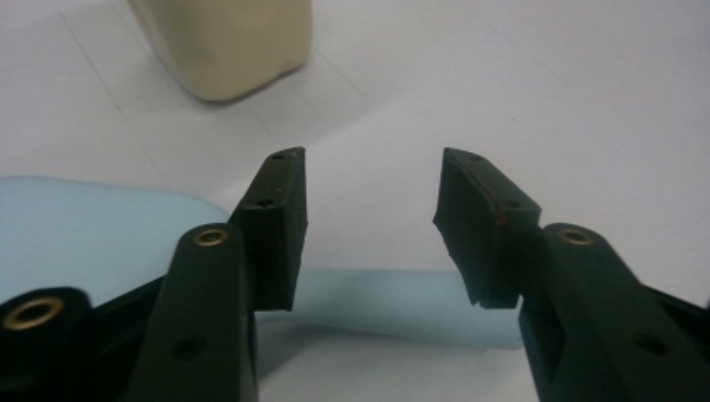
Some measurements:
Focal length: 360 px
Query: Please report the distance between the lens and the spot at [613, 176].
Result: 206 millimetres
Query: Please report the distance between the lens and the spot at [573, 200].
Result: 197 millimetres
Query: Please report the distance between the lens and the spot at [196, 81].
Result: 188 millimetres
